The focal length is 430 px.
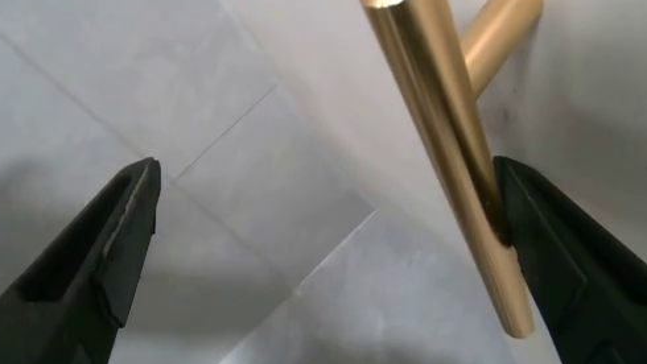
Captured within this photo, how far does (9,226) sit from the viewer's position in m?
0.511

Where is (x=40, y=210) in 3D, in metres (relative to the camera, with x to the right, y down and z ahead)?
(-0.355, 0.036, 0.519)

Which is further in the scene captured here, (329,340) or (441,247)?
(329,340)

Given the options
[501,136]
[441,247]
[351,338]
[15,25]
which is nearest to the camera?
[501,136]

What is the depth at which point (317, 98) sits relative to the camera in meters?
0.503

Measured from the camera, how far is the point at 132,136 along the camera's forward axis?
1.726ft

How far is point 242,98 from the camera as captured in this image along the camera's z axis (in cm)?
57.0

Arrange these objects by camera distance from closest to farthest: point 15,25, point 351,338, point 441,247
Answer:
point 15,25
point 441,247
point 351,338

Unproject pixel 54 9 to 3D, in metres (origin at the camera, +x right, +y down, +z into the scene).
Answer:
(-0.273, -0.175, 0.422)

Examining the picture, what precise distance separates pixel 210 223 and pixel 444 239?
33.9 cm

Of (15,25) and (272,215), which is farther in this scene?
(272,215)

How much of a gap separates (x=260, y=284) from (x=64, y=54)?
0.487 m

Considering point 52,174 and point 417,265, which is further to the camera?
point 417,265

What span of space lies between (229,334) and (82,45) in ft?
1.861

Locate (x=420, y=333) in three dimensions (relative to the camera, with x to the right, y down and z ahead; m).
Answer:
(0.162, 0.253, 0.736)

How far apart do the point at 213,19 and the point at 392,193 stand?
11.97 inches

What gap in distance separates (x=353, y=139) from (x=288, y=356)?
520 mm

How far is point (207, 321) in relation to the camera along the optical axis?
29.97 inches

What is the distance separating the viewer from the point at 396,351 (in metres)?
0.739

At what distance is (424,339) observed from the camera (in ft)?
2.390

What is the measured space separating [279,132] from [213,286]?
0.296m

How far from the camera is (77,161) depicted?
20.06 inches

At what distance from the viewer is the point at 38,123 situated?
0.467m
